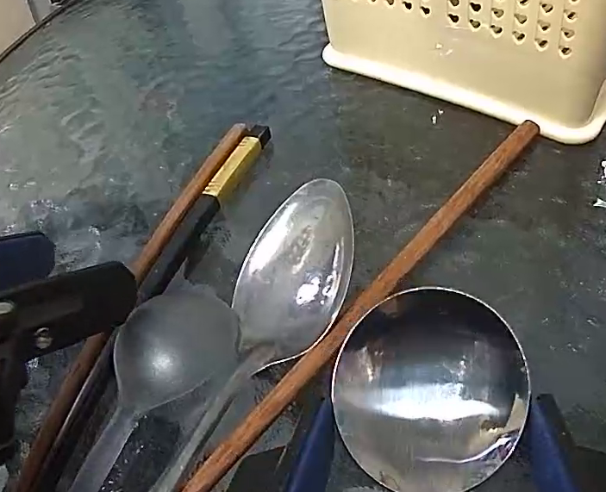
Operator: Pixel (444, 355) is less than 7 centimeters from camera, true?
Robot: no
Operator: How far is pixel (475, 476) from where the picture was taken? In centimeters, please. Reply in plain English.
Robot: The camera is 10.6 centimeters from pixel (475, 476).
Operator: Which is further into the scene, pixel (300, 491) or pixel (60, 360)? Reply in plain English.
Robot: Looks like pixel (60, 360).
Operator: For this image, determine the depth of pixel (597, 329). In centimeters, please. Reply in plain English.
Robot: The camera is 13.1 centimeters from pixel (597, 329).
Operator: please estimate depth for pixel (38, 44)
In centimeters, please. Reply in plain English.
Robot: Estimated at 36.5 centimeters.
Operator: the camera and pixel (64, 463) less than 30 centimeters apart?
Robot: yes
